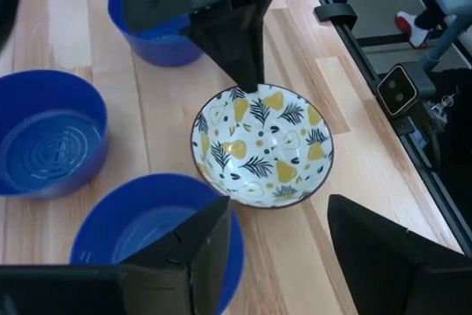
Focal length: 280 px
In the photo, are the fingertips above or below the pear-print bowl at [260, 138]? Below
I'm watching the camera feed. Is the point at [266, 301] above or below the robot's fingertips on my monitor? Below
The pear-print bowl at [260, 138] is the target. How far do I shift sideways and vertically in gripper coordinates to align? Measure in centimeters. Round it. Left by 1 cm / down by 2 cm
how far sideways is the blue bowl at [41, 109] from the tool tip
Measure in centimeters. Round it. Left by 22 cm
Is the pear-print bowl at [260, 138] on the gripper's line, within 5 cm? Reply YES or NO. YES
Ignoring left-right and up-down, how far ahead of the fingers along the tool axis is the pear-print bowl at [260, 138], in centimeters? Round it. About 18 cm
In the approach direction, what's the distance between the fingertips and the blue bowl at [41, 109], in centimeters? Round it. About 18 cm
